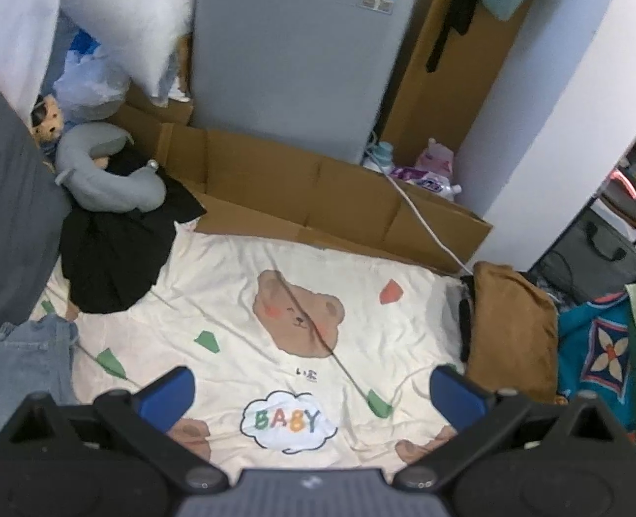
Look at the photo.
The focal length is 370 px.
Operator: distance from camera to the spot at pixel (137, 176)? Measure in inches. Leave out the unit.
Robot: 29.9
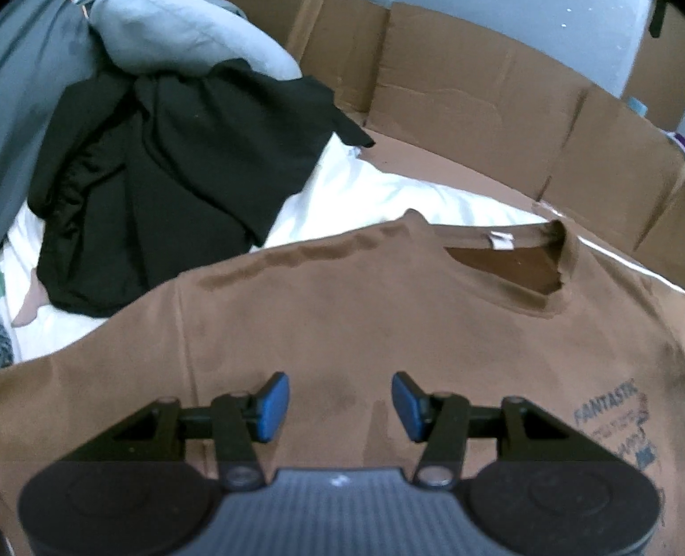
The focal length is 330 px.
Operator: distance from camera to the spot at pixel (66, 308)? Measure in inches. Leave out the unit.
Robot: 6.7
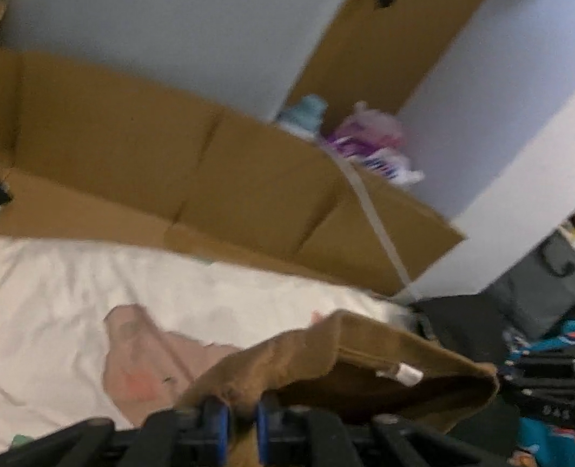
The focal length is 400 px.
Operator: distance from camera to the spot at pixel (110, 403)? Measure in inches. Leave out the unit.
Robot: 14.7
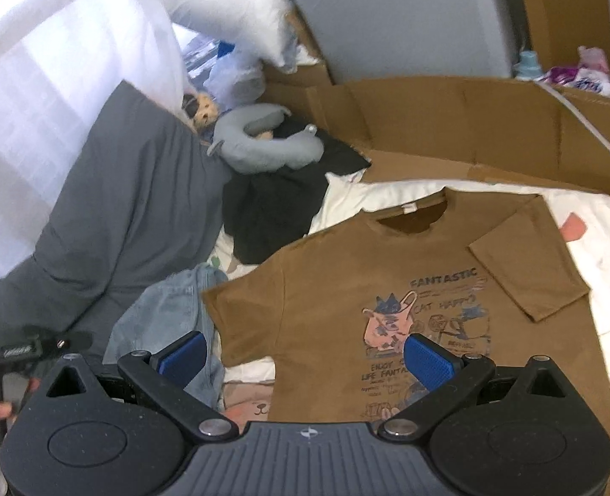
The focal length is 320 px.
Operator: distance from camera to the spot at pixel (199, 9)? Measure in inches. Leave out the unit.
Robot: 24.2
